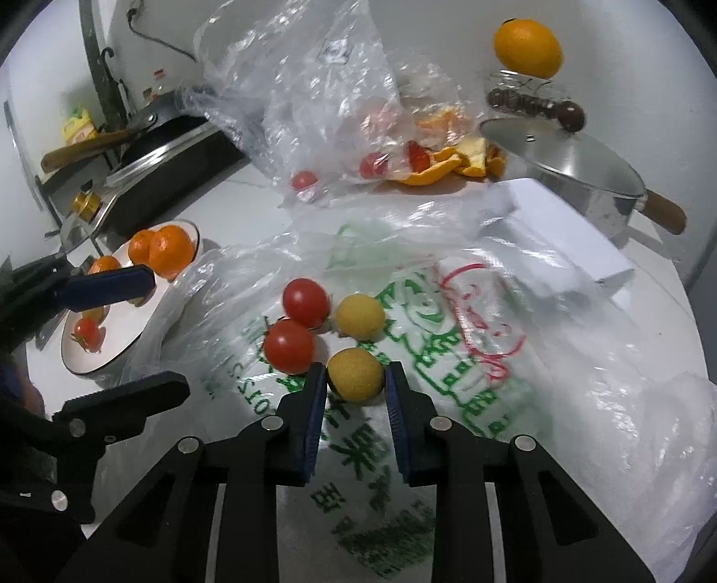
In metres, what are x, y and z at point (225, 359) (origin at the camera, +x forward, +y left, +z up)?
(0.156, 0.082, -0.042)

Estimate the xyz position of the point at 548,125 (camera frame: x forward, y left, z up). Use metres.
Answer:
(0.179, -0.173, 0.151)

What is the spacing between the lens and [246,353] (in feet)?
0.518

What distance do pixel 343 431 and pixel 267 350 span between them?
5.4cm

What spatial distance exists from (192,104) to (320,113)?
0.282 metres

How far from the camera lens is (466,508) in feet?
0.150

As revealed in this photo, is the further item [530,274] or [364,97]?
[364,97]

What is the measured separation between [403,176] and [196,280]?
19.3 cm

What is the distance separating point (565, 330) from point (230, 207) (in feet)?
1.082

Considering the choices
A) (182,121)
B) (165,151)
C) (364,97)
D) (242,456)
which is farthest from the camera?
(182,121)

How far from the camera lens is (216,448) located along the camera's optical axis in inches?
2.60

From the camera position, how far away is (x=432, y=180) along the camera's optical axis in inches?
9.54

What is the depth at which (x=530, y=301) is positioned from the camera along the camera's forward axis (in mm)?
106

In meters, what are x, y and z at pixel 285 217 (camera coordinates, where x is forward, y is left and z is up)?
(0.257, 0.070, 0.071)

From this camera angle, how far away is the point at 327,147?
235 mm

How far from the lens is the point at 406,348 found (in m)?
0.147

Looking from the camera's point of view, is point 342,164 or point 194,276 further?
point 342,164

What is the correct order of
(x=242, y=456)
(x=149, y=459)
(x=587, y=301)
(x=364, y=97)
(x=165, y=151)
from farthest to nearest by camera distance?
1. (x=165, y=151)
2. (x=364, y=97)
3. (x=149, y=459)
4. (x=587, y=301)
5. (x=242, y=456)

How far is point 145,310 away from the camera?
187 millimetres

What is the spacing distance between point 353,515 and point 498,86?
459 mm

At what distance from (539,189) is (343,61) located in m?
0.219

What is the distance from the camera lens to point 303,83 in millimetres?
218

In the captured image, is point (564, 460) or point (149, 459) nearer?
point (564, 460)
